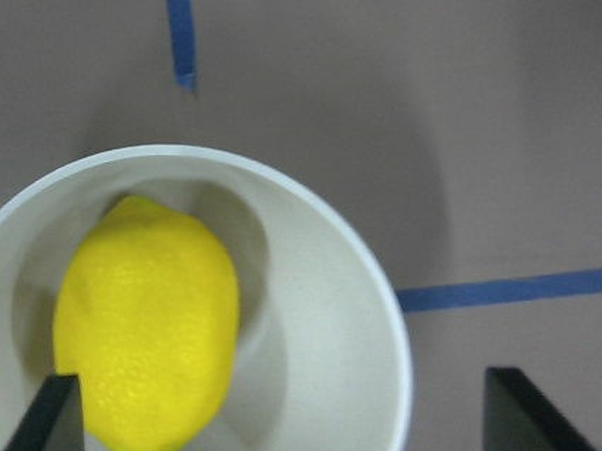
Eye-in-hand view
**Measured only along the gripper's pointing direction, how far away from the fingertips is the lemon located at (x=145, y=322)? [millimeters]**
59

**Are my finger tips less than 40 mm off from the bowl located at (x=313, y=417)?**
No

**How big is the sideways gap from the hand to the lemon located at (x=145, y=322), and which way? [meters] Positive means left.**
+0.040

